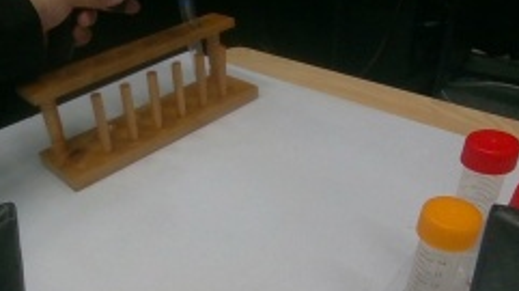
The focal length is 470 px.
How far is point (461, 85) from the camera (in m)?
1.810
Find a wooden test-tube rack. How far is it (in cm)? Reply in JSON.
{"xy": [85, 158], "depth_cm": 43.4}
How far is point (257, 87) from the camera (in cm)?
52.6
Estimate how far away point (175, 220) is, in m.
0.373
